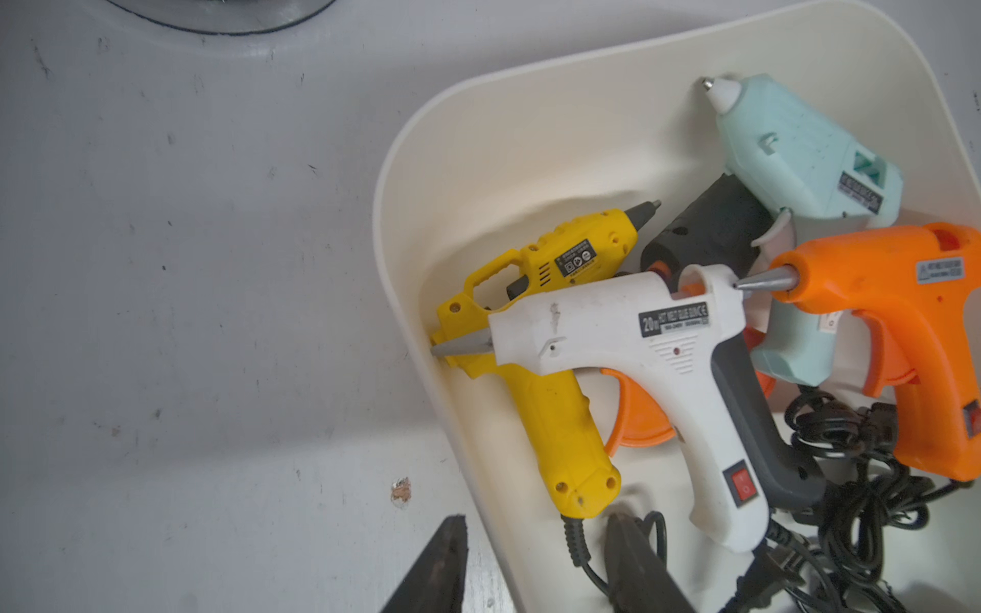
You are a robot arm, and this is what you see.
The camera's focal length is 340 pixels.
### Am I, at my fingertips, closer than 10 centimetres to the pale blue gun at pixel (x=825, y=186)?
No

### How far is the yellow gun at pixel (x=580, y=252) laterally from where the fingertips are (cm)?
Right 3.5 centimetres

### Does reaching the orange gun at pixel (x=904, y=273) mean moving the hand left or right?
Right

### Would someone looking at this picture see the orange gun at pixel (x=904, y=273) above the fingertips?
Yes

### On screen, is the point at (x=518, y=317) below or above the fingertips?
Above

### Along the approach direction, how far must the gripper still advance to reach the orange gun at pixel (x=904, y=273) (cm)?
6.1 centimetres

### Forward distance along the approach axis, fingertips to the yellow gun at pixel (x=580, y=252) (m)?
0.087 metres

